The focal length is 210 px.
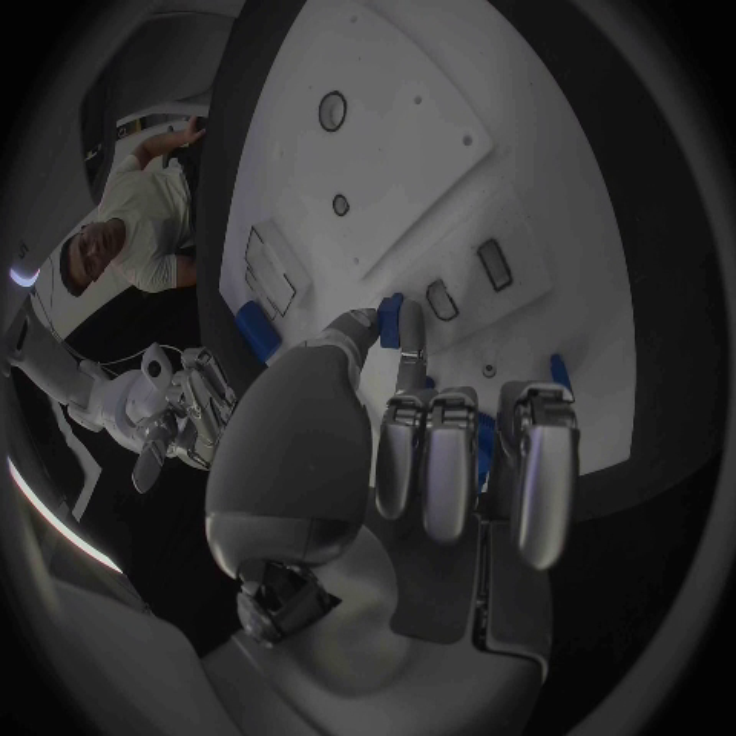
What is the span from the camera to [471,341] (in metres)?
0.13

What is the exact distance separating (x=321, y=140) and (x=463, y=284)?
4.69 inches

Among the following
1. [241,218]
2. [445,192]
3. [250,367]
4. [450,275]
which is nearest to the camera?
[445,192]

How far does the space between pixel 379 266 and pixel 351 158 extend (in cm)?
6.2

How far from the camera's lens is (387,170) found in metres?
0.10

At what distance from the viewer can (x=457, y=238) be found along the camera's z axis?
10.1 cm

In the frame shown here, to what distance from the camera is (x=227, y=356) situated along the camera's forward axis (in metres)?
0.39

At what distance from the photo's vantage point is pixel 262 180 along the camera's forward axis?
0.14m

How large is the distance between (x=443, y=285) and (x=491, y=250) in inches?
1.32

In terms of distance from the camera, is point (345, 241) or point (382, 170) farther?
point (345, 241)

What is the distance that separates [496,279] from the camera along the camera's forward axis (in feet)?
0.33

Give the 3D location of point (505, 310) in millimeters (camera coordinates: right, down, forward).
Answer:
(80, -29, 105)

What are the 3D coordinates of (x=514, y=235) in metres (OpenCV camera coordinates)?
(0.076, -0.057, 0.084)

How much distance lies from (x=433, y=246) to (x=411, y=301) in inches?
1.25

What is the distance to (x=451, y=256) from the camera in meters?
0.11

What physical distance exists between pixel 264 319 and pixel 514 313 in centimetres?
24.6

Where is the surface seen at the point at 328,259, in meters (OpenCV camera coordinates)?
(-0.033, -0.072, 0.157)

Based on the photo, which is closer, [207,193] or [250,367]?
[207,193]

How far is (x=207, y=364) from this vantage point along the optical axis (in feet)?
0.61

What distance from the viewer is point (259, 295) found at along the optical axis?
0.681 feet

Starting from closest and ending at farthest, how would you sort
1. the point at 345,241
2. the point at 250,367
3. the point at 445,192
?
the point at 445,192 → the point at 345,241 → the point at 250,367

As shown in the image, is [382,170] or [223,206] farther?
[223,206]
